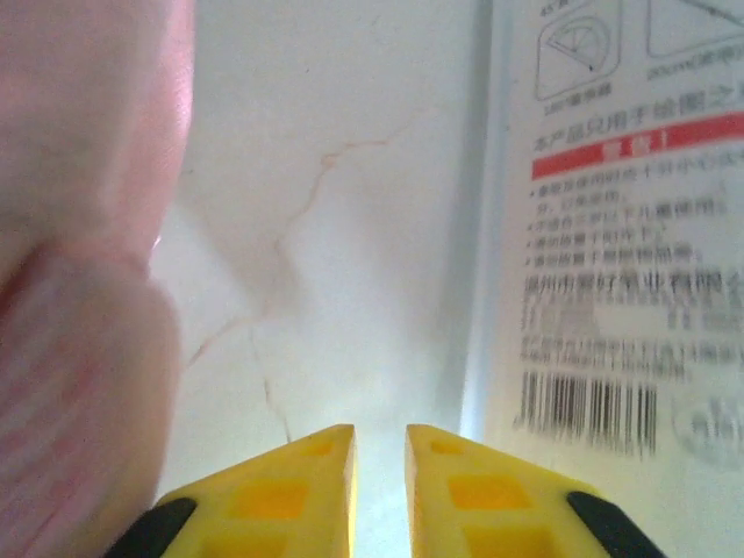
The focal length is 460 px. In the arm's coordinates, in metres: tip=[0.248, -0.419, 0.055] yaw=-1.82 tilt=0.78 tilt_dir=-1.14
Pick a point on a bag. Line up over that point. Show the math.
Bag: at (81, 233)
Going straight down, the gripper lands at: (297, 410)
Gap right in the image ≈ -0.050 m
Gap up in the image ≈ 0.045 m
Image right, in the arm's axes = (cos(yaw), sin(yaw)) = (cos(-1.82), sin(-1.82)) = (-0.247, -0.969)
Image up, in the arm's axes = (-sin(yaw), cos(yaw)) = (0.969, -0.247)
Move = gap right × image right + gap up × image up = -0.050 × (-0.247, -0.969) + 0.045 × (0.969, -0.247) = (0.056, 0.037) m
Goal = tip + move = (0.248, -0.419) + (0.056, 0.037) = (0.304, -0.382) m
Distance to move = √(0.056² + 0.037²) = 0.067 m
Lined up already (within 0.02 m)? 0.067 ≥ 0.02, so no
